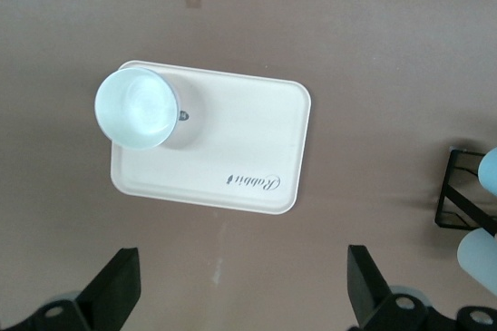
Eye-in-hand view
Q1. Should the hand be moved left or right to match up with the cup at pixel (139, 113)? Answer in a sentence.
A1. In this image, the cup at pixel (139, 113) sits on the gripper's left.

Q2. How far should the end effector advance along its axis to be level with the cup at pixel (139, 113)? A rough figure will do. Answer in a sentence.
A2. Measured along the approach axis, the fingertips are short of the cup at pixel (139, 113) by 39 centimeters.

